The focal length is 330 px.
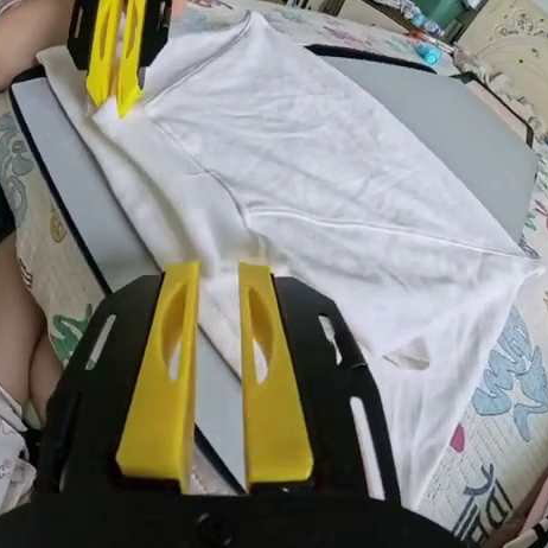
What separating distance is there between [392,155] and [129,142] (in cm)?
37.4

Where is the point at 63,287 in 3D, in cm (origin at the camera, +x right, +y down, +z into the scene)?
(-21.1, 1.4, 29.2)

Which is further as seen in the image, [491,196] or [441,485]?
[491,196]

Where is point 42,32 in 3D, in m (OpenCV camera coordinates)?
(-0.313, -0.347, 0.320)

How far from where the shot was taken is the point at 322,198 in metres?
0.34

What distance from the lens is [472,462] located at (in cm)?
29.9

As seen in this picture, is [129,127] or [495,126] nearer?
[129,127]

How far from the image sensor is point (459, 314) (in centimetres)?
36.0

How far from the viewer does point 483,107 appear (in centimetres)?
128.4

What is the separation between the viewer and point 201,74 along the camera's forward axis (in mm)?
399

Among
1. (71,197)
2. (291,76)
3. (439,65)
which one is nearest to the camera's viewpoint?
(71,197)

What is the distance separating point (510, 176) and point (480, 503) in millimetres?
862

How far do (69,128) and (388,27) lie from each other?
7.928ft

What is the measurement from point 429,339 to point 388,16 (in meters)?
2.43

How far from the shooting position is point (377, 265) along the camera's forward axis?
33.5 cm

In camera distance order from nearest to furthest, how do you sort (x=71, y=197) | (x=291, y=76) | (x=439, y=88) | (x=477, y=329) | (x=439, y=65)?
(x=71, y=197) → (x=477, y=329) → (x=291, y=76) → (x=439, y=88) → (x=439, y=65)

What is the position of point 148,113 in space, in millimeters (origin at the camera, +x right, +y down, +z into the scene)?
(-131, -176, 320)

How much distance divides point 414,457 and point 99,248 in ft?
1.01

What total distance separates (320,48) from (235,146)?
584 millimetres

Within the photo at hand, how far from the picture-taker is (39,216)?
31.8 centimetres

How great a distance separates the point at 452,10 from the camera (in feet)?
6.20

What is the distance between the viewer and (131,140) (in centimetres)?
28.4
